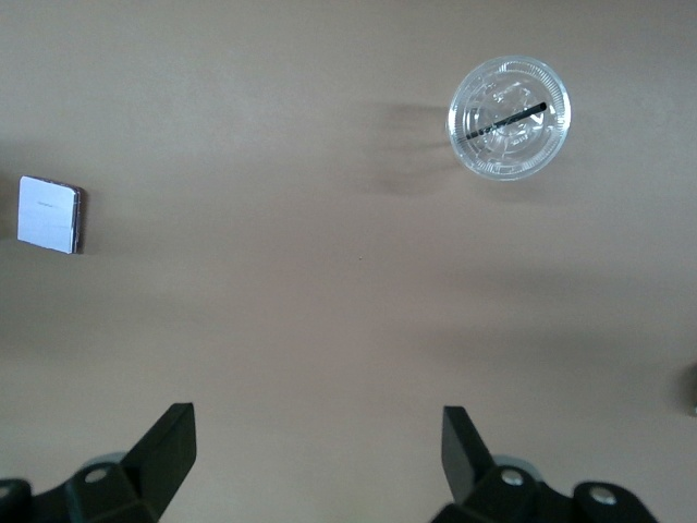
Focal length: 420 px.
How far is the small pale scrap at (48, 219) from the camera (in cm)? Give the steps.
Actual size ≈ 8.7 cm
Opposite edges: (47, 247), (51, 181)
Apparent size = √((51 − 47)² + (247 − 181)²) = 66 px
Distance from the camera = focal length × actual size ÷ apparent size = 420 × 8.7 ÷ 66 = 55.4 cm
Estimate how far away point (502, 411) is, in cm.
54.6
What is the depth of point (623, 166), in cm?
47.5
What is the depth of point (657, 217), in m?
0.483
